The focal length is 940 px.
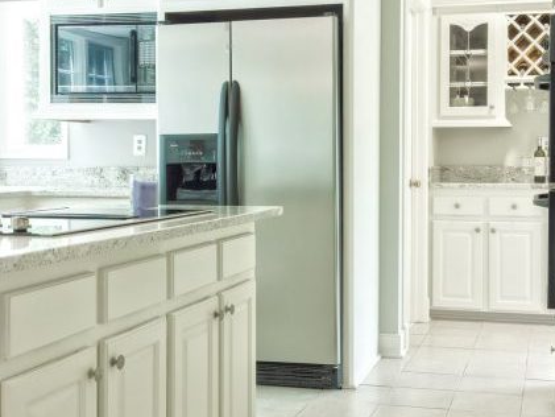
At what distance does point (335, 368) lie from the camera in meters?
4.30

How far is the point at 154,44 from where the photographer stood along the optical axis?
15.6ft

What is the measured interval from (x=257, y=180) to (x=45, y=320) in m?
2.50

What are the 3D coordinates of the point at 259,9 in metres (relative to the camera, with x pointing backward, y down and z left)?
(-4.38, -0.92, 0.09)

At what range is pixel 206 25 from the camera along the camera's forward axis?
4.33 meters

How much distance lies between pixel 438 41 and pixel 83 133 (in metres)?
2.43

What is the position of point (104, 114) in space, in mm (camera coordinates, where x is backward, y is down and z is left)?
(-5030, -505, 926)

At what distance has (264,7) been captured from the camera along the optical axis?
14.3ft

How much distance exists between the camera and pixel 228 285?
293cm

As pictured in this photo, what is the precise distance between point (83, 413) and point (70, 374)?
0.11 metres

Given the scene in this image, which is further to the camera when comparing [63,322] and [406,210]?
[406,210]

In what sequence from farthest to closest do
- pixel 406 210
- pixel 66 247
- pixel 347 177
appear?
pixel 406 210
pixel 347 177
pixel 66 247

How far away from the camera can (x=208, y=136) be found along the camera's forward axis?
4.36 m

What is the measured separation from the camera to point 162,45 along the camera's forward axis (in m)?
4.41

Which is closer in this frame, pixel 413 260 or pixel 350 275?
pixel 350 275

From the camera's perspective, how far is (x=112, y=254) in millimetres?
2128

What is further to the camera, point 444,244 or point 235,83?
point 444,244

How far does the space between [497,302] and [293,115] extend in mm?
2552

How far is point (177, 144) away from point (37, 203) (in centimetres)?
117

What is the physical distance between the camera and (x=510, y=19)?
6344 mm

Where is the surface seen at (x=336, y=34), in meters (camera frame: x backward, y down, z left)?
(-4.19, -0.77, -0.26)

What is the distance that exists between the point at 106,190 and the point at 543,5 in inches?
127

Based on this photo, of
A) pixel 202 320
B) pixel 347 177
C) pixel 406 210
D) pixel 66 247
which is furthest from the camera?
pixel 406 210
